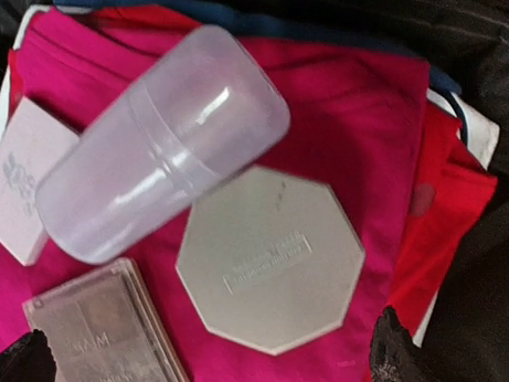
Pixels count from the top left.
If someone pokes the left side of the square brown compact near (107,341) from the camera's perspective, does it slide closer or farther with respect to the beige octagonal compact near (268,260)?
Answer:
closer
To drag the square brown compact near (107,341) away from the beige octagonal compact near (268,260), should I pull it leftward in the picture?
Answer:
yes
